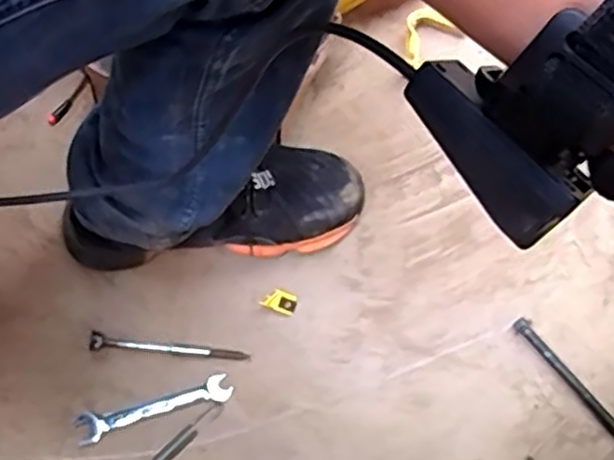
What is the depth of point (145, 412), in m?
0.587
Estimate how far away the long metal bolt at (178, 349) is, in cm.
60.9
